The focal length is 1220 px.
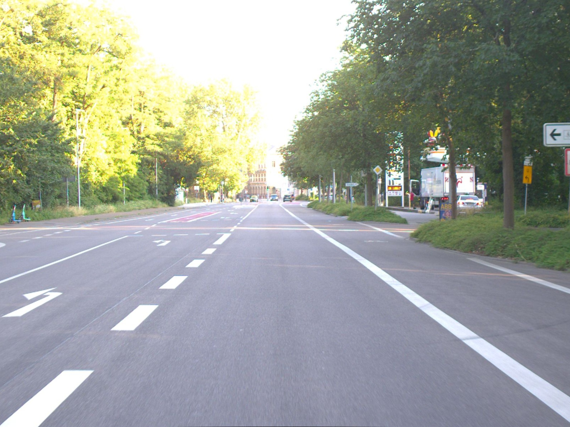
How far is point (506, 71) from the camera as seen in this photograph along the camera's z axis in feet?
91.6

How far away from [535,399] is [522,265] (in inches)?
729

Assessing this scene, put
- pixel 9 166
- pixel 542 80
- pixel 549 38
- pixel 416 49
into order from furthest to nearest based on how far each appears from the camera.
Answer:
pixel 9 166 > pixel 542 80 > pixel 416 49 > pixel 549 38

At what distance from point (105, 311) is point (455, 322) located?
4.55 metres

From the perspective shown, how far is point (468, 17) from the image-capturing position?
104ft

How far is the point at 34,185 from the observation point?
234ft

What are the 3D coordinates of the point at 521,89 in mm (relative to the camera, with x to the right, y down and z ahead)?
(6058, -3156, 31253)

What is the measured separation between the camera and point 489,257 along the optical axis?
30371 millimetres

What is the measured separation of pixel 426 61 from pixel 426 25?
0.88 meters

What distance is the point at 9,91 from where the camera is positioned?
66871 mm

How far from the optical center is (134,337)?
13.0m

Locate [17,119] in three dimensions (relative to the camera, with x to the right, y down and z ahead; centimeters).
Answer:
(-1569, -552, 7154)

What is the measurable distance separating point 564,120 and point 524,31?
2.32 meters

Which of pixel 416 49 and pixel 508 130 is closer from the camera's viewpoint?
pixel 416 49

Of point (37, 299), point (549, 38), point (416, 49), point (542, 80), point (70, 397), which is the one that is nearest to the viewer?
point (70, 397)

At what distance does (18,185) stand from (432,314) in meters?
57.7

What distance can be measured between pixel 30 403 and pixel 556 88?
22637mm

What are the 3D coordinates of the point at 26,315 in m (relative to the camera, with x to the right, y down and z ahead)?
(-3.34, 1.32, 15.75)

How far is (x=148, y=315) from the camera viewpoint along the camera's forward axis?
15381mm

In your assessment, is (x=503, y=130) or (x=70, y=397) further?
(x=503, y=130)

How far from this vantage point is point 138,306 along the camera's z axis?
16.5m

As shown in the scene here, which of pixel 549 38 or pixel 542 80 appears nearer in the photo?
pixel 549 38

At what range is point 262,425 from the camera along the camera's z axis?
26.7ft
